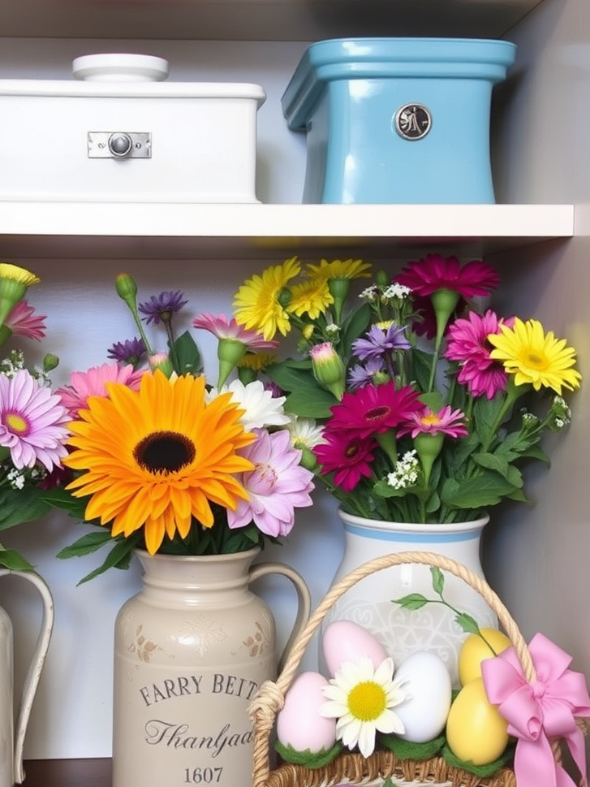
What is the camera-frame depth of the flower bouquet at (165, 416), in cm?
92.5
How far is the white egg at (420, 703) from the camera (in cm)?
87.5
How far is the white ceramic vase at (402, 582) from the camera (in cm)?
98.8
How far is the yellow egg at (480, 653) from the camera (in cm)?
89.9
